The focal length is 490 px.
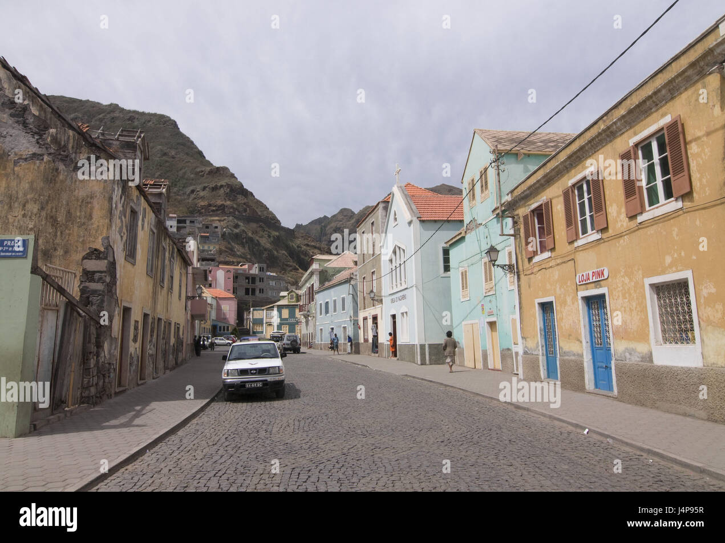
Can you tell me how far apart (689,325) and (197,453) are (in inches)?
349

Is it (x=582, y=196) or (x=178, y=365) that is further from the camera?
(x=178, y=365)

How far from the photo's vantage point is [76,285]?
11317 millimetres

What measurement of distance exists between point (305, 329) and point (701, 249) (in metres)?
57.5

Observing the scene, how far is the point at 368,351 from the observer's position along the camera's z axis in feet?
123

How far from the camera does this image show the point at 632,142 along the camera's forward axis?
1047cm

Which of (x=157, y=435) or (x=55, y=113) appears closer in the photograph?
(x=157, y=435)

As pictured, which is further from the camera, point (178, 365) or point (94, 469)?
point (178, 365)

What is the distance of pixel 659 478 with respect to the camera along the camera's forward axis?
5.69 metres

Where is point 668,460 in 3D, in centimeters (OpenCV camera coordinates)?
(401, 248, 641)

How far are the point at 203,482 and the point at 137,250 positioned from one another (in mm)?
10496

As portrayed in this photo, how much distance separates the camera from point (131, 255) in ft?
45.0

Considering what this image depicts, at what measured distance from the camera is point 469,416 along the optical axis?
10105 mm

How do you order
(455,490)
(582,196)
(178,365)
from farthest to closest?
(178,365) > (582,196) > (455,490)

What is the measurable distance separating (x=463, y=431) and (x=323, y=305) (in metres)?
42.5

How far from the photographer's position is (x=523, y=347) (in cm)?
1599

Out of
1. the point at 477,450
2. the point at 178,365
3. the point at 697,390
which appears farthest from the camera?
the point at 178,365

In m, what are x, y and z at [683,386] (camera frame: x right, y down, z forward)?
(5.92, 2.11, 9.03)

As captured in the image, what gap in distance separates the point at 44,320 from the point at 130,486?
4.74 m

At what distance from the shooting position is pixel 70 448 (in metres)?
7.08

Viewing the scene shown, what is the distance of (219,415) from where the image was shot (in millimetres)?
10784

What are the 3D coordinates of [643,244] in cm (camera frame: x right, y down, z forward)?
(585, -57, 1020)
